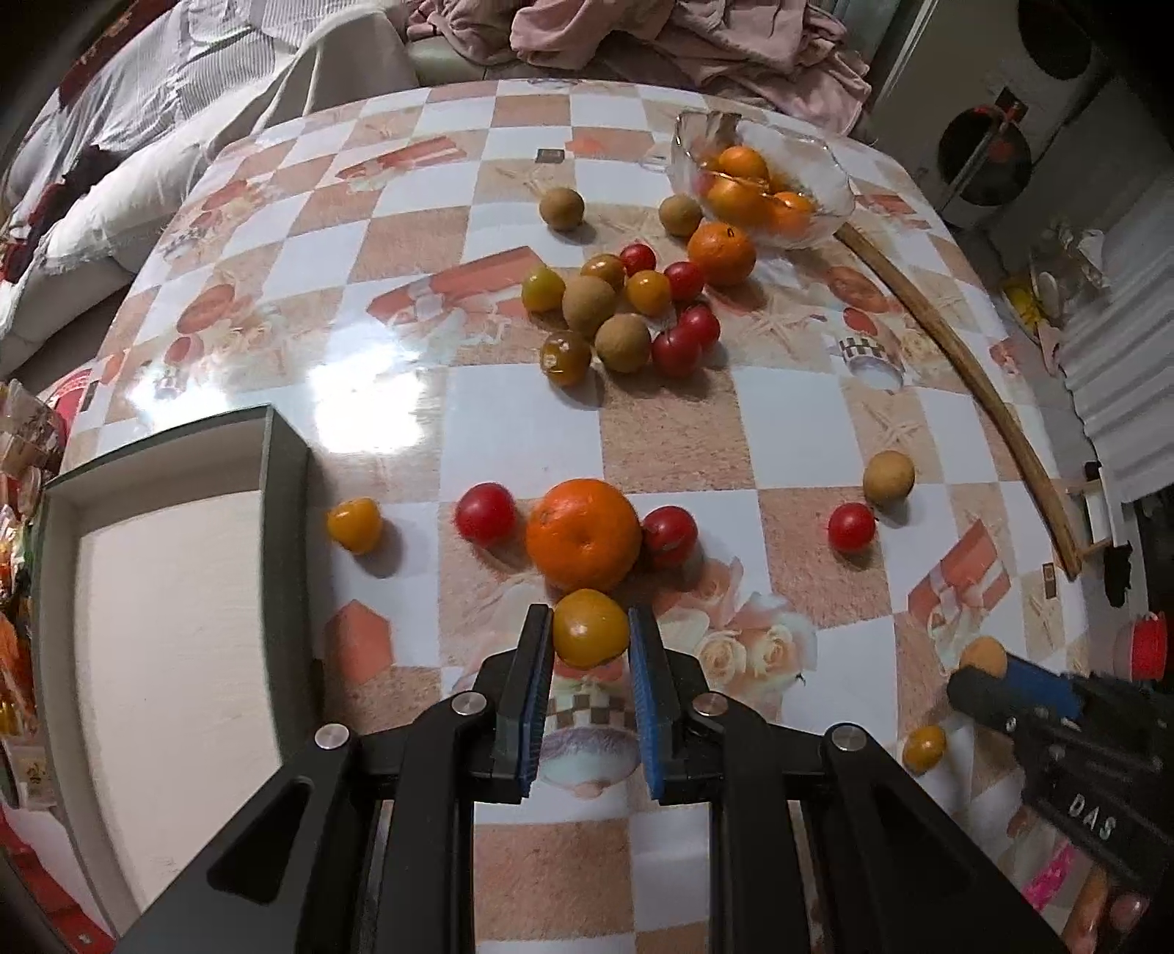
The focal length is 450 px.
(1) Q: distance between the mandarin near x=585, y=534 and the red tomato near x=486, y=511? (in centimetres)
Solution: Between the mandarin near x=585, y=534 and the red tomato near x=486, y=511, the distance is 3.7 centimetres.
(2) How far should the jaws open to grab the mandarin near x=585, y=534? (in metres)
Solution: In reality, the mandarin near x=585, y=534 is 0.036 metres wide.
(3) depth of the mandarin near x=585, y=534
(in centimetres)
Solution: Seen from the camera, the mandarin near x=585, y=534 lies at a depth of 14.0 centimetres.
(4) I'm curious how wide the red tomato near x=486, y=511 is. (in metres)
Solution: The red tomato near x=486, y=511 has a width of 0.022 metres.
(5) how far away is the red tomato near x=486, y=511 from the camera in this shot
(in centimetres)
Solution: The camera is separated from the red tomato near x=486, y=511 by 15.3 centimetres.
